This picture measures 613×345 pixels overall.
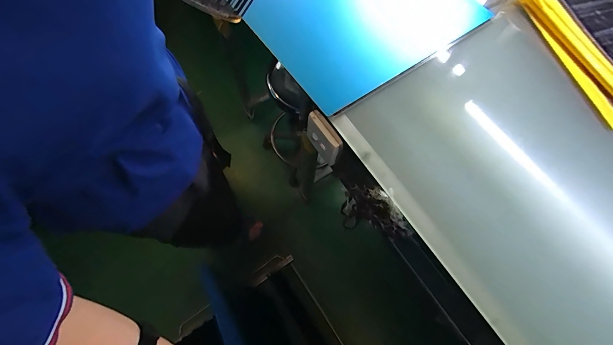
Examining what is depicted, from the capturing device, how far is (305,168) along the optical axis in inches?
45.76

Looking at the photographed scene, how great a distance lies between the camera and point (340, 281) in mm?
1250

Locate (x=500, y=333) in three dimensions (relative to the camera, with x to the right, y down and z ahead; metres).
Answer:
(0.254, 0.211, 0.361)

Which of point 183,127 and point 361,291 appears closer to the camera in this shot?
point 183,127

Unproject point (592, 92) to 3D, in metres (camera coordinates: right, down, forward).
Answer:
(0.518, -0.146, 0.499)

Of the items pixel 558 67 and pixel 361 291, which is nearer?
pixel 558 67

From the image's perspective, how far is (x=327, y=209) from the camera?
1.309m

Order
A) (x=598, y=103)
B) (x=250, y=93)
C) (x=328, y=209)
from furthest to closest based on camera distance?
1. (x=328, y=209)
2. (x=250, y=93)
3. (x=598, y=103)

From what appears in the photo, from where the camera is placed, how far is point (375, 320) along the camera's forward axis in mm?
1128

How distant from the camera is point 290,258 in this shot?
0.900 m

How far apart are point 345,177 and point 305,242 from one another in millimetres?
838

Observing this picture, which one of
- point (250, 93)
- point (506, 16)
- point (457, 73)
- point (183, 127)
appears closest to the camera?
point (183, 127)

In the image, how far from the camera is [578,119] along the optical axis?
53.6 cm

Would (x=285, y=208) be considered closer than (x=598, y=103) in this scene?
No

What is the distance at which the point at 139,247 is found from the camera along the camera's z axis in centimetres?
72.9

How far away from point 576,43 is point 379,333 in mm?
1073

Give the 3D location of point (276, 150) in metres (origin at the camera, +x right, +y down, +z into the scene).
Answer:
(-0.129, -0.097, 1.198)

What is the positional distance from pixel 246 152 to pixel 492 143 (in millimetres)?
1012

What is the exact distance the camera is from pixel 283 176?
1.370 m

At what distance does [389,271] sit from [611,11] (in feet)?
3.302

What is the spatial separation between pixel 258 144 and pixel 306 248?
55.8cm

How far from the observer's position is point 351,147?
45.8 cm

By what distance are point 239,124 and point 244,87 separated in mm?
217
